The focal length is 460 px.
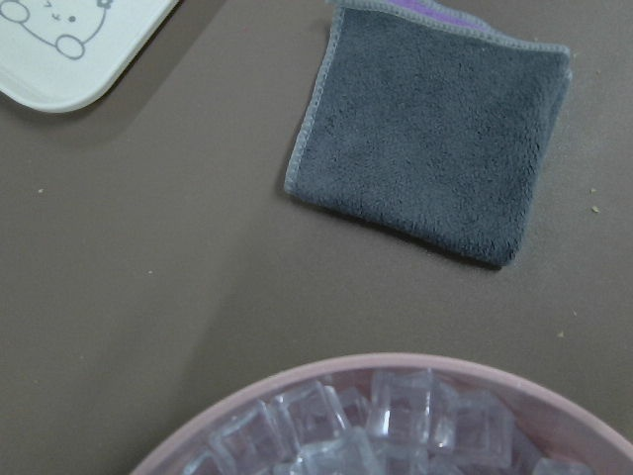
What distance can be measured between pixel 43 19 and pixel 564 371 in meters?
0.340

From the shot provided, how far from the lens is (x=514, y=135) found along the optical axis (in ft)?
0.766

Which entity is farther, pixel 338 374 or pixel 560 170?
pixel 560 170

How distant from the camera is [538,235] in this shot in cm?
23.9

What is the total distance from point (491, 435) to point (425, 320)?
7.3cm

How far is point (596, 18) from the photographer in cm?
26.1

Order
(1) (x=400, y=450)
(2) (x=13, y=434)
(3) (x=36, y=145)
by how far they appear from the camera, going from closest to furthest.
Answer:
(1) (x=400, y=450) → (2) (x=13, y=434) → (3) (x=36, y=145)

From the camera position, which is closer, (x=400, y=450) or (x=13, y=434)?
(x=400, y=450)

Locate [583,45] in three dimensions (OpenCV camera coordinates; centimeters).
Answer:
(15.0, -10.8, 25.8)

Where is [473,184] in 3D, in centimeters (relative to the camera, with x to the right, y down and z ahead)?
(7.9, -2.6, 23.2)

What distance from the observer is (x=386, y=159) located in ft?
0.773

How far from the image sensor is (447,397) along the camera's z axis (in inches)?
6.59

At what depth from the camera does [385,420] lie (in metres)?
0.169

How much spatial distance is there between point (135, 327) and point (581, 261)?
0.757 ft

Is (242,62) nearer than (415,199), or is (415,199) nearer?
(415,199)

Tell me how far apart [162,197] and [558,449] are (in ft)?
0.690

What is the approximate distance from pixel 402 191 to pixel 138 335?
15.1 cm

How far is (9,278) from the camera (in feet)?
0.772

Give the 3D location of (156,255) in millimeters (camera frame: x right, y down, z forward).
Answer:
(-84, 10, 237)

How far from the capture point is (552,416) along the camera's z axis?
0.532ft

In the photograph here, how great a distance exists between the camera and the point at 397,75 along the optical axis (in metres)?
0.245

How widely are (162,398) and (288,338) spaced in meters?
0.068

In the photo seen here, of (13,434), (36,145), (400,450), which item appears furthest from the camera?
(36,145)
